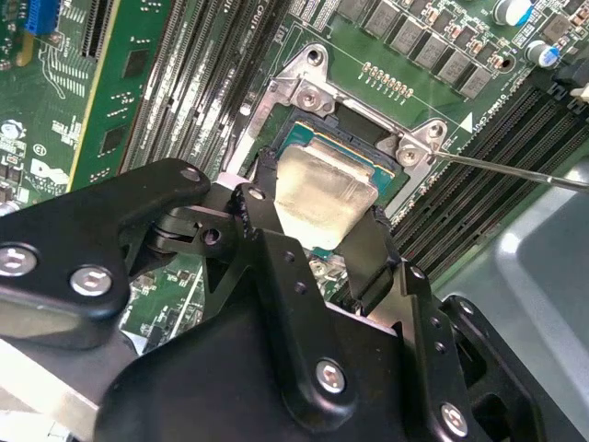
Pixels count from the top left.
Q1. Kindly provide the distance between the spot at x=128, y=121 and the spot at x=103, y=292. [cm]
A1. 9.3 cm.

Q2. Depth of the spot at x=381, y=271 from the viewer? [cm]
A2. 12.6 cm.

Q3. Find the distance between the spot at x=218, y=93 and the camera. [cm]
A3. 13.7 cm.

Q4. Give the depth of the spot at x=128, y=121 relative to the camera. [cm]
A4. 13.4 cm.

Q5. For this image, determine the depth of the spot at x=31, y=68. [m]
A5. 0.133 m.

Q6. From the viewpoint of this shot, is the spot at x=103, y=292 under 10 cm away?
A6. Yep.

